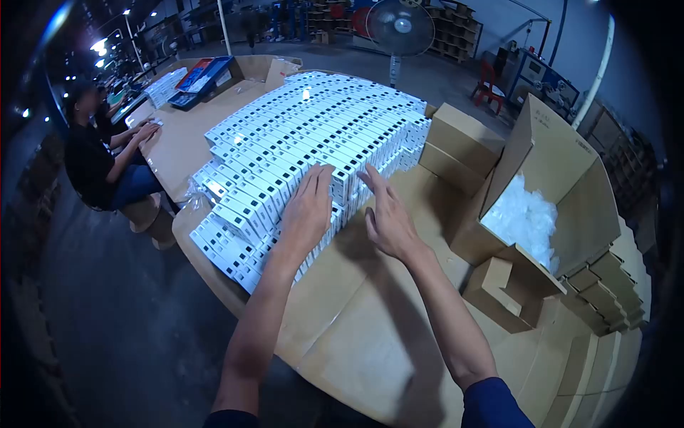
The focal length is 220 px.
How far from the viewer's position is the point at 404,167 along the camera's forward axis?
0.648 meters

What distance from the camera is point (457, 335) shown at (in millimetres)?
269

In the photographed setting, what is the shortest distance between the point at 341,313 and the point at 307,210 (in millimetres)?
254

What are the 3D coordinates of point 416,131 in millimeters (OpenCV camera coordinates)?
(215, -223, 537)

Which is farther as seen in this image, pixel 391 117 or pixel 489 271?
pixel 391 117

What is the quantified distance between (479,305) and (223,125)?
2.745 ft

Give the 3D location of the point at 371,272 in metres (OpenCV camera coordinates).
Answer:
(0.082, 0.135, 0.498)

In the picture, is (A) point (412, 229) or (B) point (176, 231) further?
(B) point (176, 231)

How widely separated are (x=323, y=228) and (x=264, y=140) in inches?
10.97

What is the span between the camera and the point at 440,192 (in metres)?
0.615

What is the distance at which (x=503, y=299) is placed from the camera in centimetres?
35.3

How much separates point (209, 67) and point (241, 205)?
1407 mm

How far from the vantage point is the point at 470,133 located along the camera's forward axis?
48.0cm

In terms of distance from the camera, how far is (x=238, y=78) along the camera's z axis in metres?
1.135

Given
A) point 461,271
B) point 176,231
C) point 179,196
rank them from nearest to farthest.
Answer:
point 461,271 < point 176,231 < point 179,196

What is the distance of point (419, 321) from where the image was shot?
1.413 ft

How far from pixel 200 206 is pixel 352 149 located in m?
0.503

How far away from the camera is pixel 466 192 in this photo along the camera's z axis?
618 mm

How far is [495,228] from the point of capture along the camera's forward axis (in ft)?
1.446

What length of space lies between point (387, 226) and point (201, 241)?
0.410m

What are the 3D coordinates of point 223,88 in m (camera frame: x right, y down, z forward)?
(-0.730, -0.810, 1.102)

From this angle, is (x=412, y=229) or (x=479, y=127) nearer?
(x=412, y=229)

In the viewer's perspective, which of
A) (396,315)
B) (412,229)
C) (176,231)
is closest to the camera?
(412,229)
